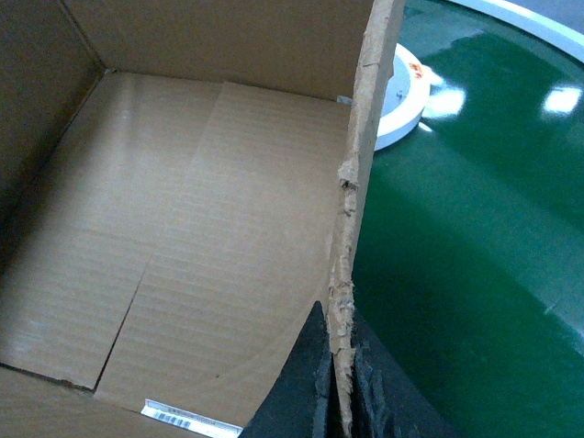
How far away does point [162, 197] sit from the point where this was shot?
327 millimeters
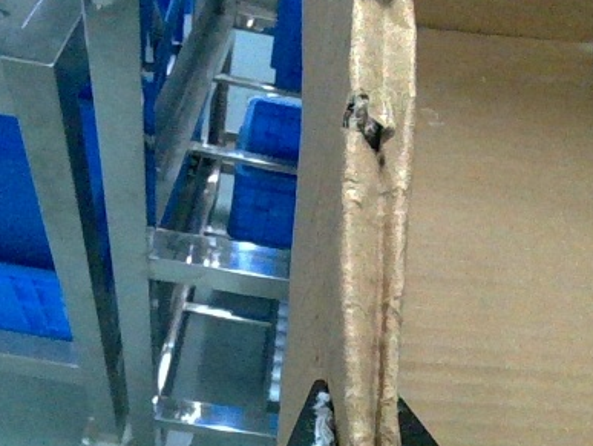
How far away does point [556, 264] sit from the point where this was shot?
288 millimeters
